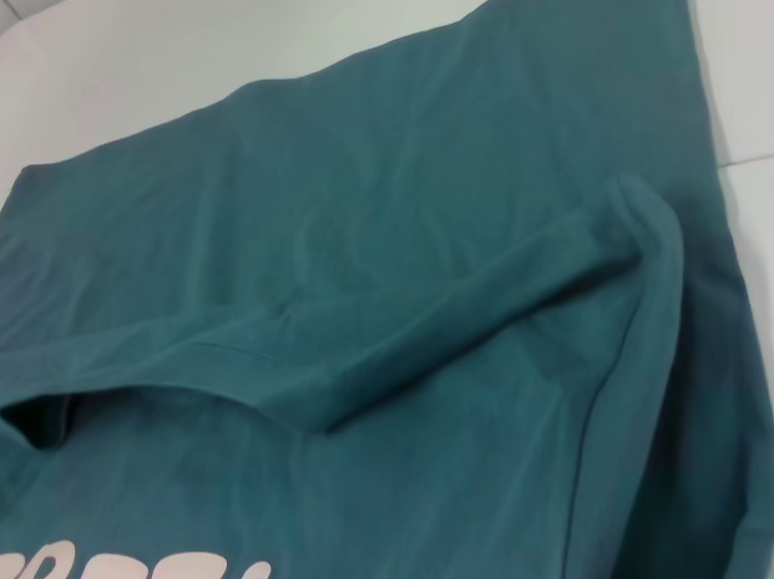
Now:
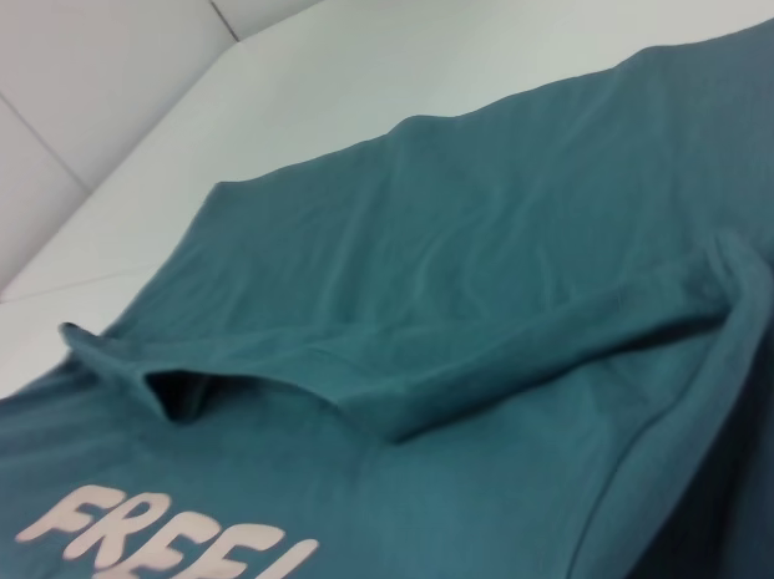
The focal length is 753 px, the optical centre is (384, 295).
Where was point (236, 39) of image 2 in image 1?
[18, 17]
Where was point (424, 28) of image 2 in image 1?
[237, 25]
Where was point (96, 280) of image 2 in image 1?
out of view
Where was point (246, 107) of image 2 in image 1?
[27, 111]
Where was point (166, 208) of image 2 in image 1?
out of view
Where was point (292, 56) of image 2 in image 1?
[81, 46]
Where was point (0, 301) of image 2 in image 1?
out of view
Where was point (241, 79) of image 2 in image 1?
[20, 70]
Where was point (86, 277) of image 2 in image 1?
out of view
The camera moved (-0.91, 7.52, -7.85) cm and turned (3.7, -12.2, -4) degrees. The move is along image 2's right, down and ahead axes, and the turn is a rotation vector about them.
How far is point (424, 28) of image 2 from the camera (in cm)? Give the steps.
Match in image 1: (237, 25)
Lens distortion: small
Without the rotation = (237, 25) rotated by (-3.7, 12.2, 4) degrees = (417, 79)
Disparity in y = 79 − 28 = 51 px
Pixels from centre = 79 − 295 = -216 px
Depth = (focal length × move down − pixels from centre × move ahead) ÷ disparity = (753 × 7.52 − (-216) × (-7.85)) ÷ 51 = (5662.56 − 1695.6) ÷ 51 = 3966.96 ÷ 51 = 77.8 cm
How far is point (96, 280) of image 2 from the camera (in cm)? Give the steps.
Match in image 1: out of view, so can't triangulate
Depth by eye ≈ 75.0 cm
